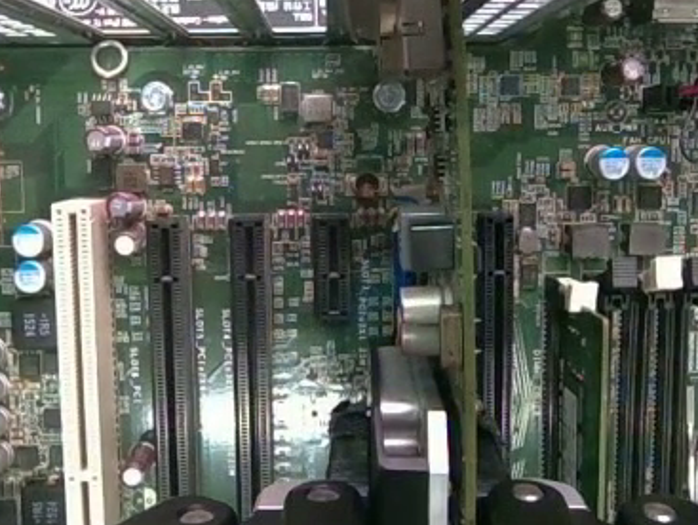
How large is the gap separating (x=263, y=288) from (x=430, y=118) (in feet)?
0.199

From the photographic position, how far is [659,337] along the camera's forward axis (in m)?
0.197

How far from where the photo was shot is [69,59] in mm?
184

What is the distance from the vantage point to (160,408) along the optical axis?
0.197 m

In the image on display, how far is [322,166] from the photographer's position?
0.190 meters

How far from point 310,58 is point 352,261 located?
53 mm

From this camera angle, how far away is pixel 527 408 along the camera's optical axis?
0.201 meters

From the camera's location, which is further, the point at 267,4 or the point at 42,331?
the point at 42,331

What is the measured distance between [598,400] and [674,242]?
4.9cm

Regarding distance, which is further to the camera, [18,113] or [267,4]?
[18,113]

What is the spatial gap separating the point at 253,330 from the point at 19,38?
0.297ft

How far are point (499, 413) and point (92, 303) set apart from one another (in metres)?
0.105

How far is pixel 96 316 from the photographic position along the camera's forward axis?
7.26 inches

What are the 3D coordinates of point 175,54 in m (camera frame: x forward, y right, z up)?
(0.185, -0.043, 0.052)

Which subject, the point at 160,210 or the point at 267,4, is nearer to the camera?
the point at 267,4

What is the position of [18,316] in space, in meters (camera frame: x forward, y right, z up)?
(0.192, -0.083, -0.013)

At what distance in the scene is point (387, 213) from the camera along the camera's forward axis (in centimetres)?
19.2

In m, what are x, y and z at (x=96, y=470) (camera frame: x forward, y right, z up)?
(0.188, -0.062, -0.050)

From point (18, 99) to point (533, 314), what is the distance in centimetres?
14.2

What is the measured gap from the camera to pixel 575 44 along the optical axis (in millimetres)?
186

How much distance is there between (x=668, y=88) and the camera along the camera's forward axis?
18.7cm
